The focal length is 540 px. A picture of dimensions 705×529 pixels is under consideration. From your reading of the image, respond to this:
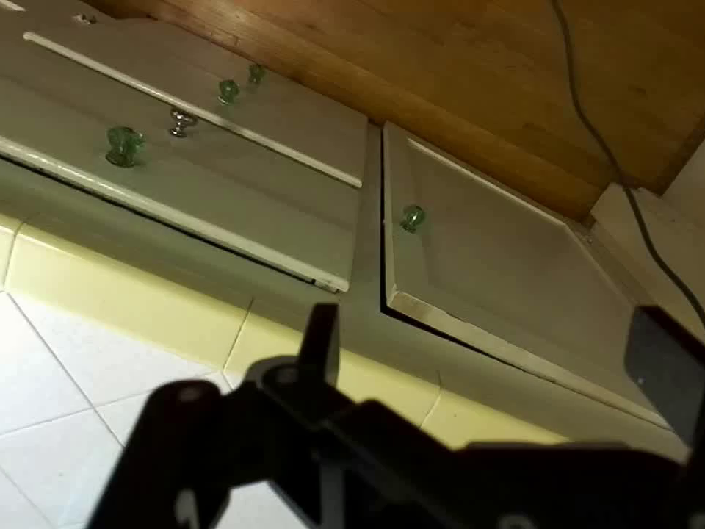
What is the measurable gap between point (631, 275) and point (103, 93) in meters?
0.950

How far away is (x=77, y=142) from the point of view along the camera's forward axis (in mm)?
478

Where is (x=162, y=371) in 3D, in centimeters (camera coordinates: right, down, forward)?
(-14.1, 8.0, 40.8)

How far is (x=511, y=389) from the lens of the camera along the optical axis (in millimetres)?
480

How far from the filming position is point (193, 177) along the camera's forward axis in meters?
0.525

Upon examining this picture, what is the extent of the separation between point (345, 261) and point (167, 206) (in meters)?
0.166

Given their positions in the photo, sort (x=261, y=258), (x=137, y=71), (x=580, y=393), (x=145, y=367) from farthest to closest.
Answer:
(x=137, y=71) > (x=580, y=393) > (x=261, y=258) > (x=145, y=367)

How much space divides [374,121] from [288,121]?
1.339 ft

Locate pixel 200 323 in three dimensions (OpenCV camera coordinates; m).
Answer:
(-0.107, 0.042, 0.388)

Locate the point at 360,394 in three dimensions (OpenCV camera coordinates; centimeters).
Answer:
(0.7, 10.0, 41.5)

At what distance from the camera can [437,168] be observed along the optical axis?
3.555 ft

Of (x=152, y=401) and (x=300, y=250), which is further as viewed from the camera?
(x=300, y=250)

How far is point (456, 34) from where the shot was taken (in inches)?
44.35

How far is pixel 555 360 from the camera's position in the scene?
21.03 inches

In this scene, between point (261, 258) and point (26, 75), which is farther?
point (26, 75)

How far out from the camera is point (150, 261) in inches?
15.51

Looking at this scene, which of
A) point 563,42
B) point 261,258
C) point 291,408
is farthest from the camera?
point 563,42

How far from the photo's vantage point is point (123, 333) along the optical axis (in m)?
0.393

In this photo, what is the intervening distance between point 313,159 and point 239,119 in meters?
0.113

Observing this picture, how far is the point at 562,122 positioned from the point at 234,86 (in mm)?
757

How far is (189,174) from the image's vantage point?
52.8 cm

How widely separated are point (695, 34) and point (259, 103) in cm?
92.8

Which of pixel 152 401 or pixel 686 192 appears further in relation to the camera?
pixel 686 192
